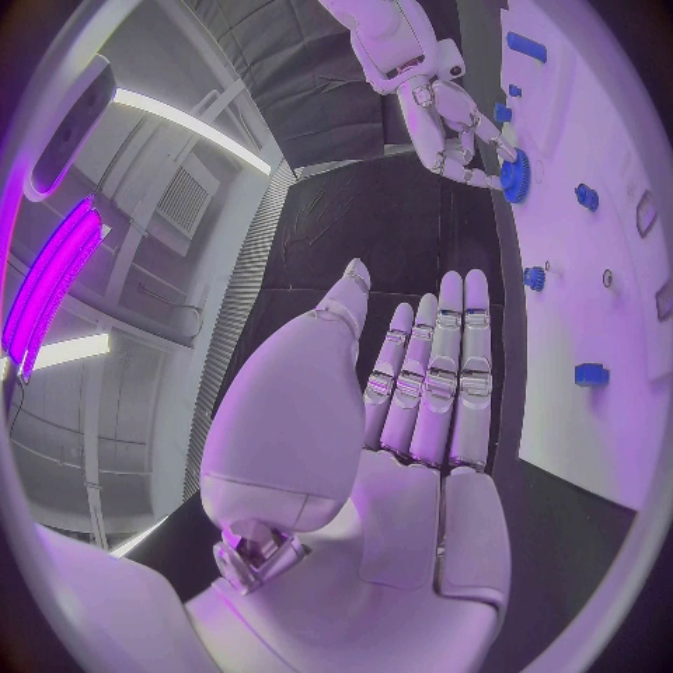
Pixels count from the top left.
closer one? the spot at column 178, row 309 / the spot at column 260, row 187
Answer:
The spot at column 178, row 309
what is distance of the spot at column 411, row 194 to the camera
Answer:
Approx. 0.81 m
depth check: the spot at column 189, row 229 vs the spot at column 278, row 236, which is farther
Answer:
The spot at column 189, row 229
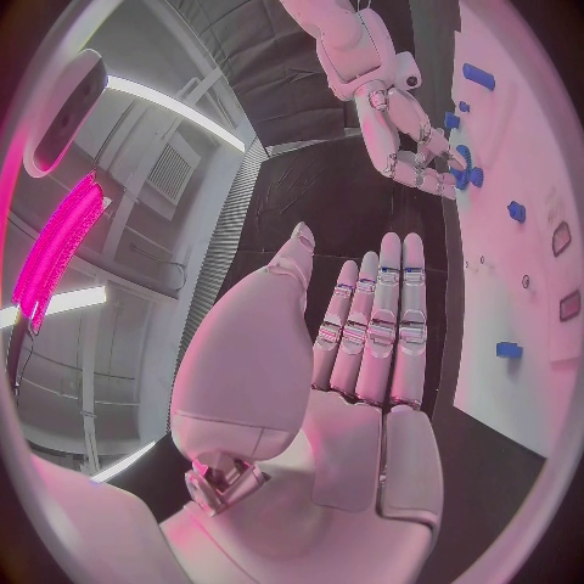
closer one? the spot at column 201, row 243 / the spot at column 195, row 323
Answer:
The spot at column 195, row 323
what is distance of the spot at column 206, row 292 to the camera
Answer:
Approx. 1.28 m
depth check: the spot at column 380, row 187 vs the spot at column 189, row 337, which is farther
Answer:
The spot at column 189, row 337
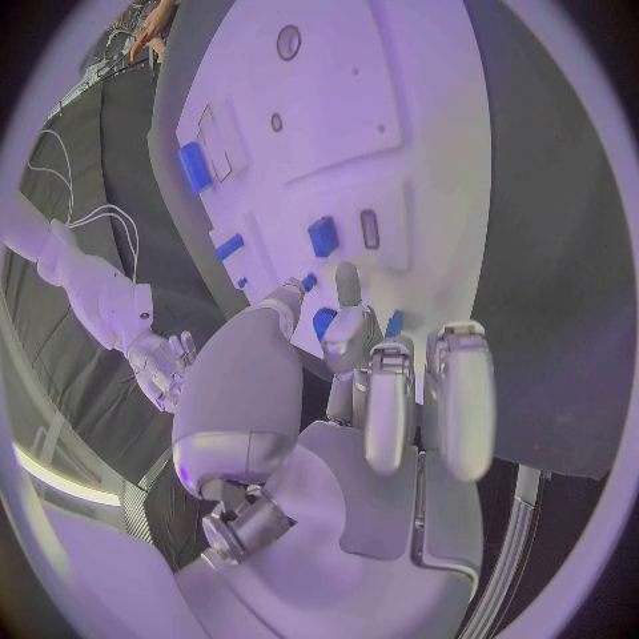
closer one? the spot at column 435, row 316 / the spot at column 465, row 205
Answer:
The spot at column 465, row 205
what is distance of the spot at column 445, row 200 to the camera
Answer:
Approx. 0.08 m
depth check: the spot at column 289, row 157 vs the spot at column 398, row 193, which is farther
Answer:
The spot at column 289, row 157
